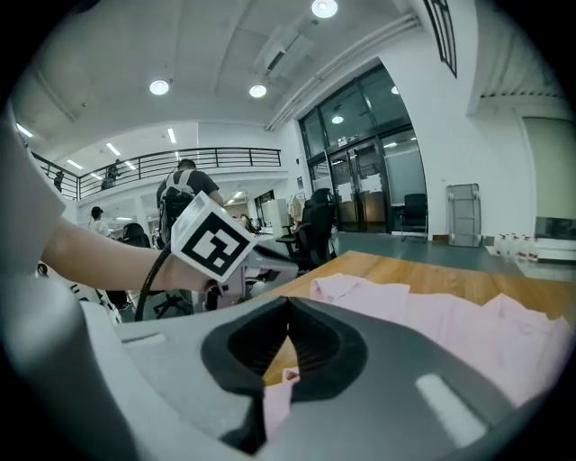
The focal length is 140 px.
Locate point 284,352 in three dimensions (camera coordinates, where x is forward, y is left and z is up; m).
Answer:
(0.202, 0.007, -0.226)

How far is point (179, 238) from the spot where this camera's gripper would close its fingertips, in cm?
10.7

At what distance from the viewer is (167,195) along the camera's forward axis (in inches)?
29.20

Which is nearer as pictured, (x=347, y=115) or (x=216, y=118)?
(x=347, y=115)

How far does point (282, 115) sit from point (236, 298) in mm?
6287

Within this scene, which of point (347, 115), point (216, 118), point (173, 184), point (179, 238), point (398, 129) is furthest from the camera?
point (216, 118)

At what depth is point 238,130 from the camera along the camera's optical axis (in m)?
4.62

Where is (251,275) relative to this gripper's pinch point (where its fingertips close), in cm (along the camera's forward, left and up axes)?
(7.3, 4.4, -1.0)

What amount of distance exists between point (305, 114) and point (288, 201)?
362.5cm

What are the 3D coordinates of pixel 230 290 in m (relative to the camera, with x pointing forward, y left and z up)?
(0.155, 0.073, -0.075)

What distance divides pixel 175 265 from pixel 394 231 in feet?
13.43

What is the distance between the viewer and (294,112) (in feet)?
13.73

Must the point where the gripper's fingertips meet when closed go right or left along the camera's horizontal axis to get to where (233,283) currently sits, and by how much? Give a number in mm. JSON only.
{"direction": "left", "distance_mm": 62}

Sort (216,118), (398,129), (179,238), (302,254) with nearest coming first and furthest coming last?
(179,238), (302,254), (398,129), (216,118)

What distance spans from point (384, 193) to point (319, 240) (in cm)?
292.7

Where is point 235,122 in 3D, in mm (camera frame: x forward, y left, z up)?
(4379, 2137, 4359)

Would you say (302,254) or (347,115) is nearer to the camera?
(302,254)

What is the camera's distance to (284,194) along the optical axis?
239.07 inches

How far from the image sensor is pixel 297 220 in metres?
5.36

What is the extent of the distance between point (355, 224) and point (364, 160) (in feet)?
6.26

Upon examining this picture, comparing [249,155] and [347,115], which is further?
[249,155]

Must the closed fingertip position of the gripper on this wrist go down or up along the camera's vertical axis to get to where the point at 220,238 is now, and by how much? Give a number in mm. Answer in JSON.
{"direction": "up", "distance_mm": 46}

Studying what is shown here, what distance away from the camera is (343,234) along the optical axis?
13.381 ft

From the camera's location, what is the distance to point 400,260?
0.43 m

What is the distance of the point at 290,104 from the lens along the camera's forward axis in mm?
3826

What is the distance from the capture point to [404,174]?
8.279ft

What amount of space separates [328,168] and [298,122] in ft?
8.07
